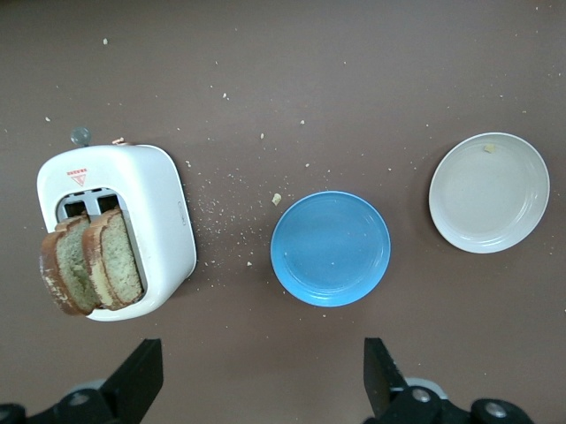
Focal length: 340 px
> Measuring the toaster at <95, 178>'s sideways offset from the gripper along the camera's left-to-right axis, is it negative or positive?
Negative.
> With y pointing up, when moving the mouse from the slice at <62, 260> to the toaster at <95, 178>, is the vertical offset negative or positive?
Positive.
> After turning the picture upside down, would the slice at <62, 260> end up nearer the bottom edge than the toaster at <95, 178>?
No.
